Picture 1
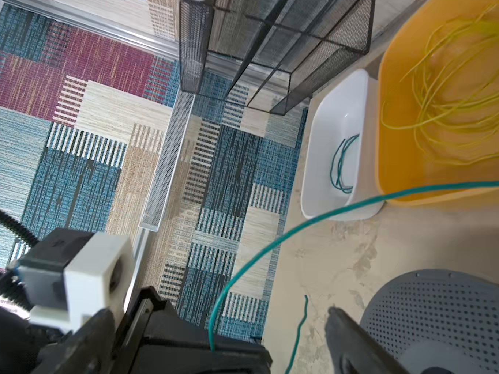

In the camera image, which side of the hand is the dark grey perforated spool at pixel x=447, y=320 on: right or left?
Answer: right
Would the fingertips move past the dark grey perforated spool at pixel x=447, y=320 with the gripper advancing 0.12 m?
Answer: yes
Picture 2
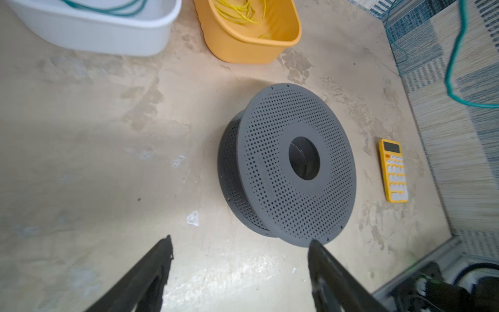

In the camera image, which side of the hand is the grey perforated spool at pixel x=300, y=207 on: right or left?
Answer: right
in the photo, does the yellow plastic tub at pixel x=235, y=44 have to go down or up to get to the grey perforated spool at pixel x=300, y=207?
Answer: down
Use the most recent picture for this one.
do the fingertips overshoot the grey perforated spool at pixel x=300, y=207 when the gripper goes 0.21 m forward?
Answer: yes
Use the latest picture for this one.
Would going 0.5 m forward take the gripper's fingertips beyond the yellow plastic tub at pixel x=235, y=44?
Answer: yes
